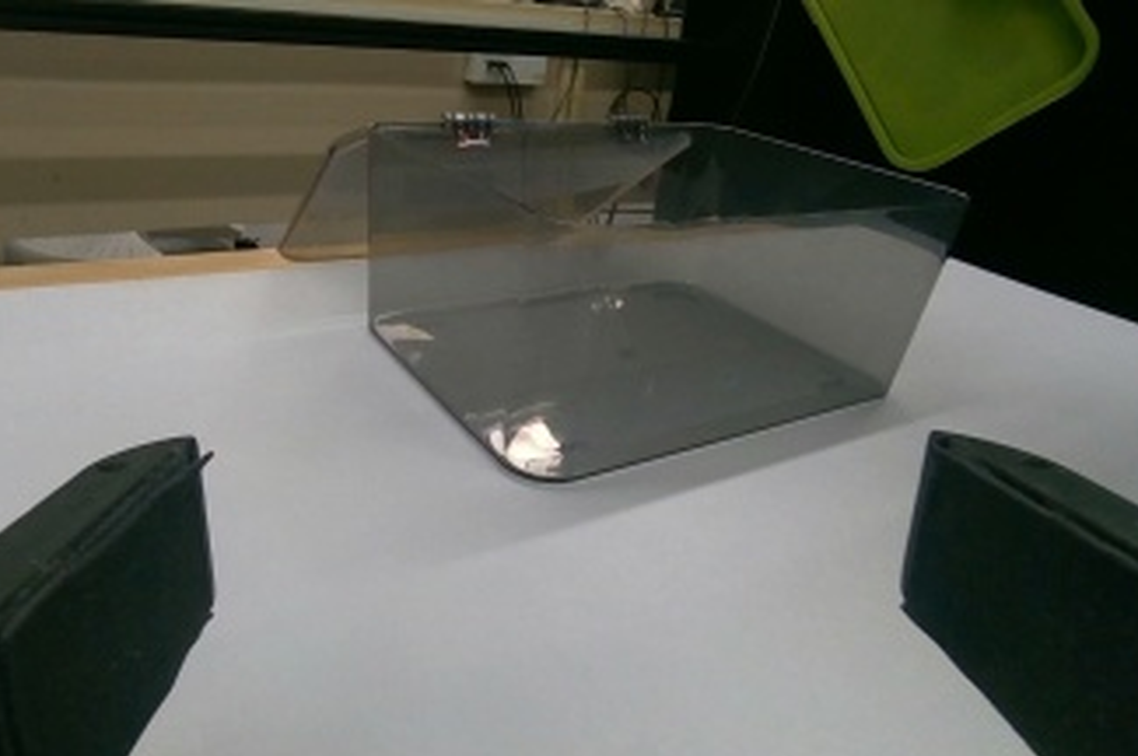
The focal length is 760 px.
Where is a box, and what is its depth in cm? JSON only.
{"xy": [649, 285], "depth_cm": 25.6}
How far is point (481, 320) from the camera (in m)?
0.280
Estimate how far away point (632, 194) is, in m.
0.449
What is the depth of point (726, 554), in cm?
25.7
